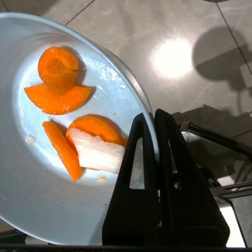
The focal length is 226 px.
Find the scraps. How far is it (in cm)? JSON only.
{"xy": [60, 98], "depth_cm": 12.5}
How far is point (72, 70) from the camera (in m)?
0.117
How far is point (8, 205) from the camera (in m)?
0.126
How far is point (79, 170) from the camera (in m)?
0.139
